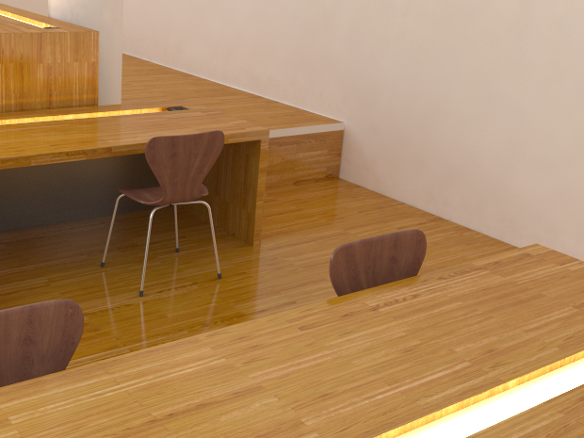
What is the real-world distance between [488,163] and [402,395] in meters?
3.03

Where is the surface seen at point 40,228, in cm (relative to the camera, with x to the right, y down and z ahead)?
(-129, 5, 420)

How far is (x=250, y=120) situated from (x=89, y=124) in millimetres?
1602

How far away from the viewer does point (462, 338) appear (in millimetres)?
2073

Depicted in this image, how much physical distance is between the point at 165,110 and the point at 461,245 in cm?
172

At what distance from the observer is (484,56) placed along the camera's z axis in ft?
14.9

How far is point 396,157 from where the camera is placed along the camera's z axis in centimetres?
515

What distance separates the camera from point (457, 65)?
4687 mm

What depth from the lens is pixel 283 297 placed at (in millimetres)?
3673

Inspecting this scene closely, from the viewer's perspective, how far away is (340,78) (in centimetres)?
542

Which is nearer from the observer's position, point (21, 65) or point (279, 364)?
point (279, 364)

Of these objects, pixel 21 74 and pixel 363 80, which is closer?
pixel 21 74

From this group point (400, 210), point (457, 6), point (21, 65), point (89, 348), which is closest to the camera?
point (89, 348)

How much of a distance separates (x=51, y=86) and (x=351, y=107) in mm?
2048

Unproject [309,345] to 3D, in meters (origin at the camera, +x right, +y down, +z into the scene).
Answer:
(0.04, 0.29, 1.96)

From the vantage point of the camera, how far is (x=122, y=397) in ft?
5.49

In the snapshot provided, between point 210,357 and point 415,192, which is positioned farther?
point 415,192

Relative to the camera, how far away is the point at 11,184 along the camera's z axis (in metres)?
4.05

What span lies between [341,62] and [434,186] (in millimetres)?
1060

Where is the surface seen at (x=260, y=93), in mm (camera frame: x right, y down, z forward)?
(-231, -918, 6091)

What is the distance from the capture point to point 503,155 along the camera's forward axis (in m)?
4.54

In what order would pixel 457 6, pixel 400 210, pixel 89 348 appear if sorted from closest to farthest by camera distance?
pixel 89 348
pixel 457 6
pixel 400 210

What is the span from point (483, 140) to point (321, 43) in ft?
4.67
